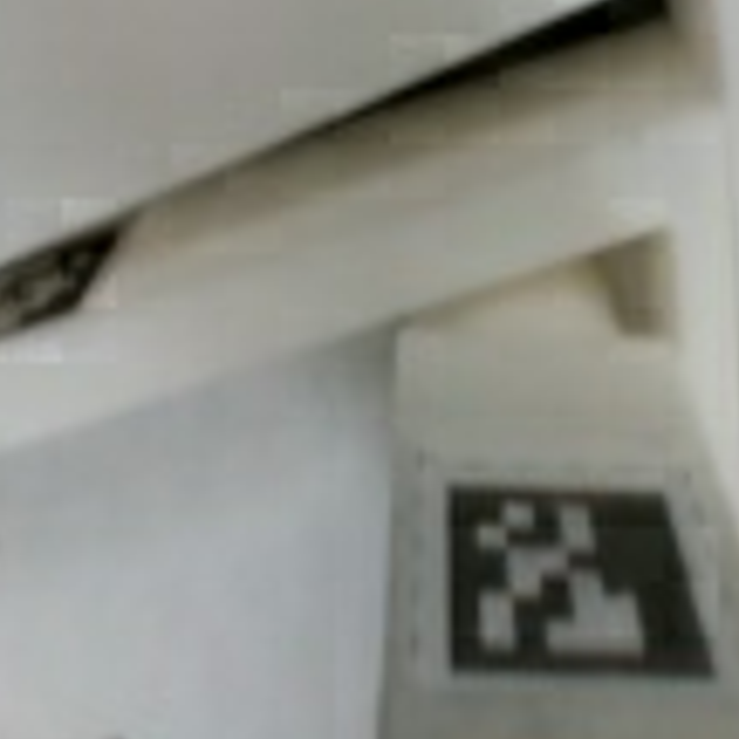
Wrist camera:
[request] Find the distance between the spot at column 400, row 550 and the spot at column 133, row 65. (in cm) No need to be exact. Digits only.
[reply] 4
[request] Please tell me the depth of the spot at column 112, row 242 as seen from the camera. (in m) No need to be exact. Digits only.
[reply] 0.13
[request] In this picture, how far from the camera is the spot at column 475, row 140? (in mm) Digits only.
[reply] 121
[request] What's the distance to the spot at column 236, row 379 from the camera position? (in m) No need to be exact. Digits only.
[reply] 0.15
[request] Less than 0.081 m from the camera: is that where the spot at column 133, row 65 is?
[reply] Nope.
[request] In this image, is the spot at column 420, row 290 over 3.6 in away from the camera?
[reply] Yep.
